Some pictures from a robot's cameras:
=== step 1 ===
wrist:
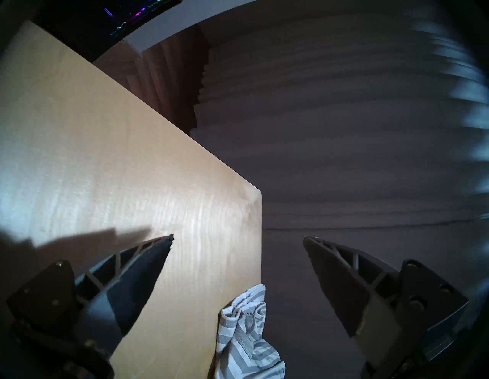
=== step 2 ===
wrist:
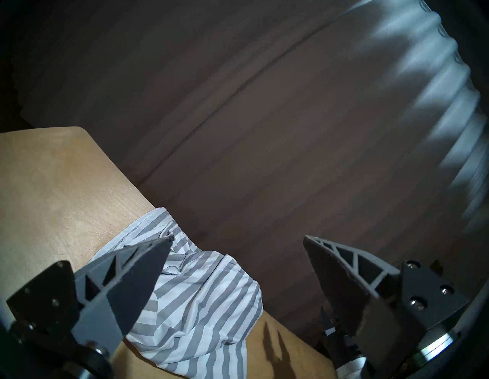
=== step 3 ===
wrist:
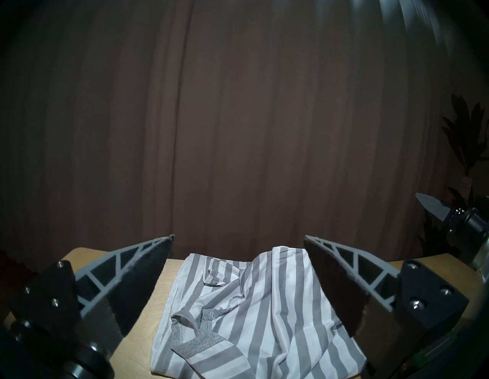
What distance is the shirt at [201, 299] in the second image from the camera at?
0.32 m
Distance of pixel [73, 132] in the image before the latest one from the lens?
0.34 m
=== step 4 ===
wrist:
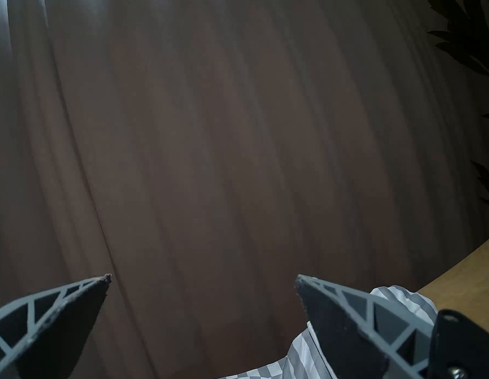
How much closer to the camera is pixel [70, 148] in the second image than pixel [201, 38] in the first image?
1.38 m
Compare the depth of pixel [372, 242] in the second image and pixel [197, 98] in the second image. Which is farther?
pixel [372, 242] in the second image
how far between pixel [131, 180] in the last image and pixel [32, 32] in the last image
0.65 m
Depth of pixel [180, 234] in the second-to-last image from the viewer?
0.95 m
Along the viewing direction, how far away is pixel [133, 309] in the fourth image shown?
0.78 m
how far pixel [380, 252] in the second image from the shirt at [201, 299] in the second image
1.21 m
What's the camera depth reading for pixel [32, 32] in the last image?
0.75 m
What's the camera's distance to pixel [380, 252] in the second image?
1.05 m
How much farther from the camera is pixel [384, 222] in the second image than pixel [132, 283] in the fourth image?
0.21 m
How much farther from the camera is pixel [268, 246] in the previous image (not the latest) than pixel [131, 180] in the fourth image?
0.19 m
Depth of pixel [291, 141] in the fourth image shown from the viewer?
0.95 m
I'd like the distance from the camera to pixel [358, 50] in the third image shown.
0.81 m
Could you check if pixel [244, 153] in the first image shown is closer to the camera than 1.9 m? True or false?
true
